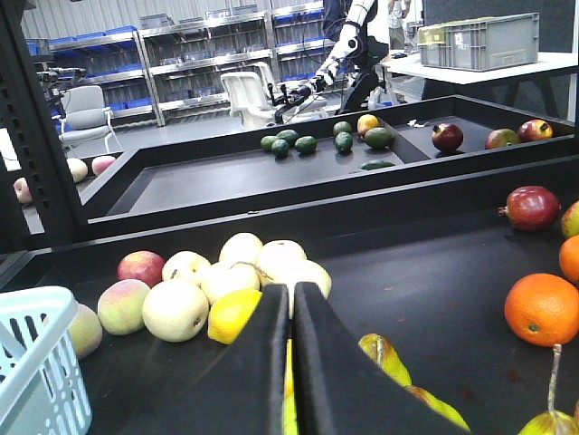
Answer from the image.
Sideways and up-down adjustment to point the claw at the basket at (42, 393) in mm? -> 218 millimeters left and 235 millimeters down.
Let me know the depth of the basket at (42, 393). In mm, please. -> 409 millimeters.
